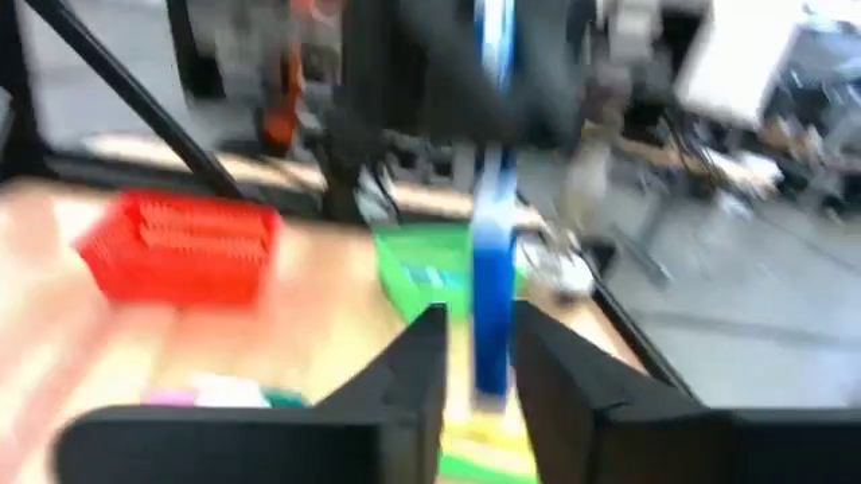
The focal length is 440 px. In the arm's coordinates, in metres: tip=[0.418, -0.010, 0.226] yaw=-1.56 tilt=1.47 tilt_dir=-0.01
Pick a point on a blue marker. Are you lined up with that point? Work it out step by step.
Blue marker: pixel (491, 374)
Going straight down, the gripper lands at: (474, 318)
Error right in the picture ≈ 0.007 m
Error up in the picture ≈ -0.008 m
Picture right, in the arm's axes = (cos(yaw), sin(yaw)) = (cos(-1.56), sin(-1.56)) = (0.011, -1.000)
Picture up, in the arm's axes = (-sin(yaw), cos(yaw)) = (1.000, 0.011)
Move = error right × picture right + error up × picture up = 0.007 × (0.011, -1.000) + (-0.008) × (1.000, 0.011) = (-0.008, -0.007) m
Goal = tip + move = (0.418, -0.010) + (-0.008, -0.007) = (0.410, -0.017) m
Distance to move = √((-0.008)² + (-0.007)²) = 0.011 m
Lined up (within 0.02 m)? 0.011 < 0.02, so yes
